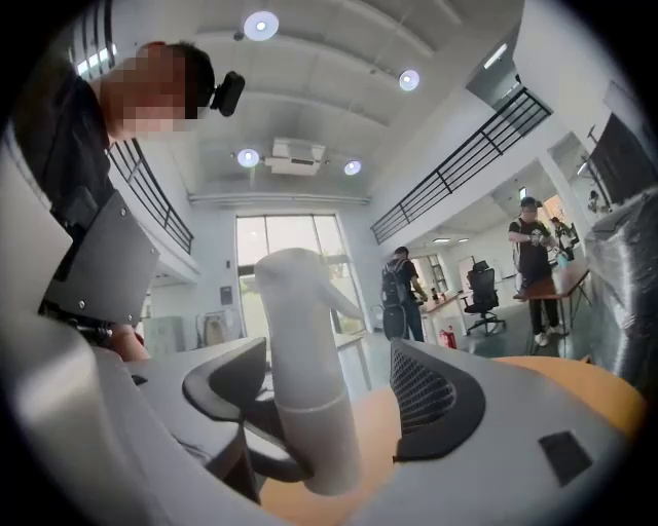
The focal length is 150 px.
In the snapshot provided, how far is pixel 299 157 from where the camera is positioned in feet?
14.946

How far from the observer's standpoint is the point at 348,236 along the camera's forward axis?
6.992 m

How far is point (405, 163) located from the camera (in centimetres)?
525.9

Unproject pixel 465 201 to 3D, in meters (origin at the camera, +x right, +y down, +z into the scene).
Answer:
(4.039, -1.741, 3.527)

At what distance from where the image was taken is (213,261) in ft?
14.803

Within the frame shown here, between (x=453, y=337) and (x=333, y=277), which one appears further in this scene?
(x=333, y=277)

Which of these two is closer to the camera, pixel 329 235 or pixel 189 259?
pixel 189 259

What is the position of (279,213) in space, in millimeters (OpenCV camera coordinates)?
(-2111, -2055, 6353)

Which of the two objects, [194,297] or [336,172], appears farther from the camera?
[336,172]

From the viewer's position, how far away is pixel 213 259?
14.874 feet

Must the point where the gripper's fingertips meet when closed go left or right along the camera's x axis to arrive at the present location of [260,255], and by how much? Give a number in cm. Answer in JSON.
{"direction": "left", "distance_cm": 253.2}

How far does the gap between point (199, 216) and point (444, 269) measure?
42.306 feet

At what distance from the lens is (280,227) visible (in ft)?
20.599

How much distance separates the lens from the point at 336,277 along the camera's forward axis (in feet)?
21.283

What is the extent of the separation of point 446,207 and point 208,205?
8.523 metres

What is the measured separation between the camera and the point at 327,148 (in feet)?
18.312

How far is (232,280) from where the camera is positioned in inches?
181.43

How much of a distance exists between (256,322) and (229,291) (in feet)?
4.416

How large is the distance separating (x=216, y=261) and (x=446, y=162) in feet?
27.051

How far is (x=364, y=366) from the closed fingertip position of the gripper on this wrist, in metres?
2.417

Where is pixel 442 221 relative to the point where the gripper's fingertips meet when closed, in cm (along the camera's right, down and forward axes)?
(375.9, -134.8, 422.8)

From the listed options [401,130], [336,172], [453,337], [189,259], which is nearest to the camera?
[453,337]

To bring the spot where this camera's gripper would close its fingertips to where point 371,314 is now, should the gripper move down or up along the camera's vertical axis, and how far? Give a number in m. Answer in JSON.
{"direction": "down", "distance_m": 2.177}

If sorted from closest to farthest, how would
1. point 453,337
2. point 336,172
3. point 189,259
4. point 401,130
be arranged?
point 453,337, point 189,259, point 401,130, point 336,172

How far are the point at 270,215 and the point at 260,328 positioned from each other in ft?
14.731

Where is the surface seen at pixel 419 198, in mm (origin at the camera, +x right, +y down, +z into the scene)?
(3387, -2293, 5015)

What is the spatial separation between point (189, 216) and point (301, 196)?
4.386 meters
